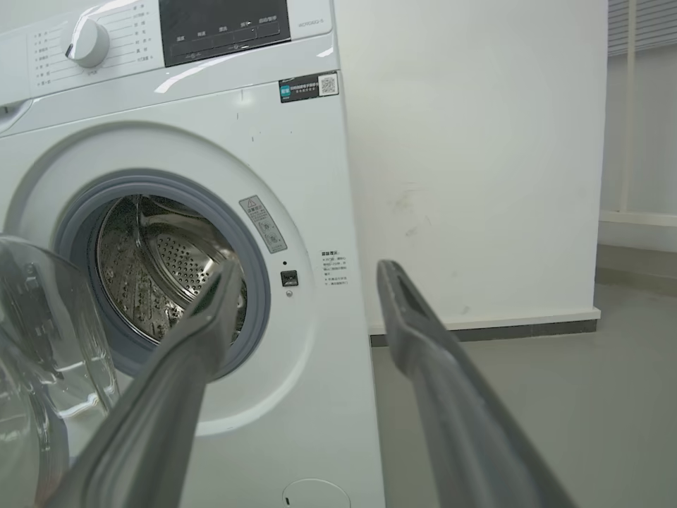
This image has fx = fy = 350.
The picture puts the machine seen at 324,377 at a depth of 19.8 inches.
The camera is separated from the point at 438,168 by 38.9 inches.
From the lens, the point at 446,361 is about 3.1 inches away.
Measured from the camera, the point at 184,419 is 2.8 inches away.
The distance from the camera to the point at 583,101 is 36.5 inches.
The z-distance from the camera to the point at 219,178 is 17.3 inches.
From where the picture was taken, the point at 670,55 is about 50.9 inches away.
